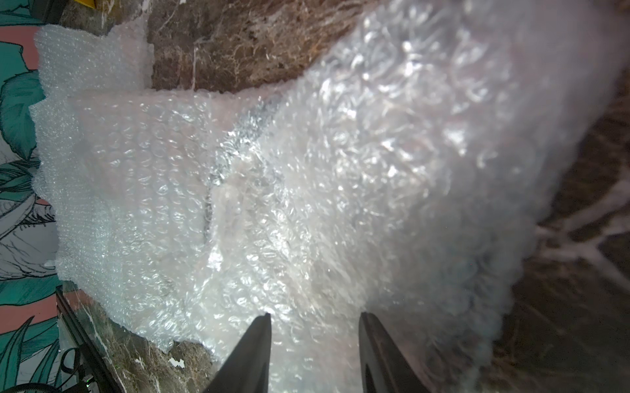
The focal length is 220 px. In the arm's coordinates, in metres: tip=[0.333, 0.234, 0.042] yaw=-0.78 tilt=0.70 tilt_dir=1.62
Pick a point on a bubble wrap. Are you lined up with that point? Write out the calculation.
Bubble wrap: pixel (274, 215)
Spot straight below the gripper: (337, 304)
Gap right in the image ≈ -0.033 m
Gap up in the image ≈ 0.043 m
Image right, in the arm's axes = (cos(yaw), sin(yaw)) = (cos(-0.78), sin(-0.78)) = (0.711, -0.703)
Image up, in the arm's axes = (-sin(yaw), cos(yaw)) = (0.703, 0.711)
Move = gap right × image right + gap up × image up = -0.033 × (0.711, -0.703) + 0.043 × (0.703, 0.711) = (0.007, 0.054) m
Target = tip + move = (0.333, 0.234) + (0.007, 0.054) = (0.340, 0.288) m
Length of the move = √(0.007² + 0.054²) = 0.054 m
Lined up (within 0.02 m)? 0.054 ≥ 0.02, so no
